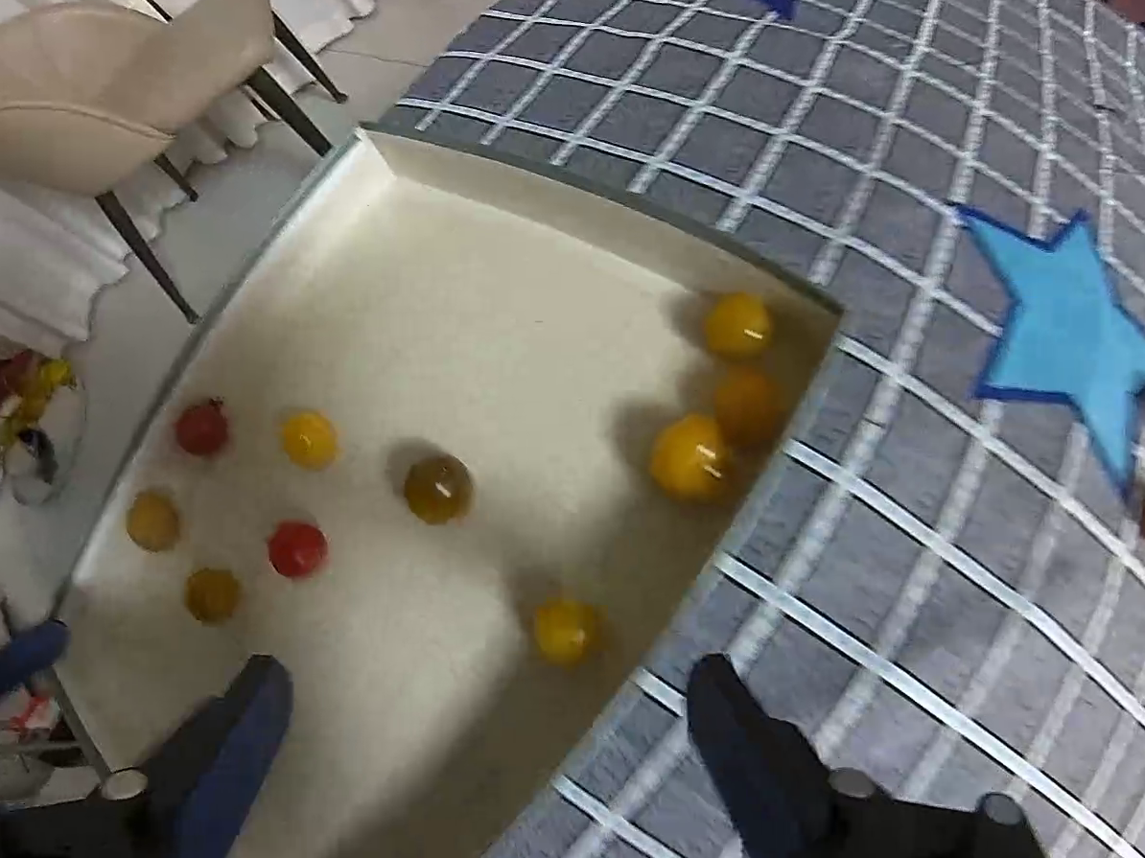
Would shifting the yellow cherry tomato seen at <561, 625> to the left, in the camera's view, reduce its clearance from the yellow fruit seen at <737, 327>?
No.
Which is horizontally closer to the image's right edge, the yellow cherry tomato seen at <561, 625> or the yellow fruit seen at <737, 327>?
The yellow fruit.
